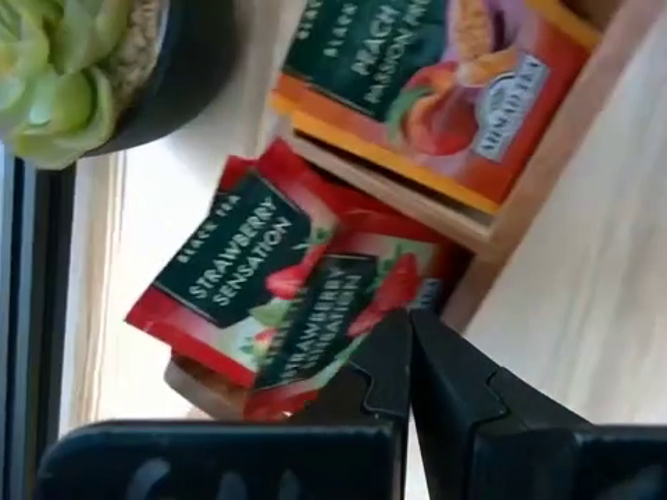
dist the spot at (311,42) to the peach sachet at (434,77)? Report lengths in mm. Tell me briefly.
33 millimeters or so.
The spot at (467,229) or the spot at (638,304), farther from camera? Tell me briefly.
The spot at (638,304) sits farther back.
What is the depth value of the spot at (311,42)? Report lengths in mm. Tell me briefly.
I'd estimate 118 millimeters.
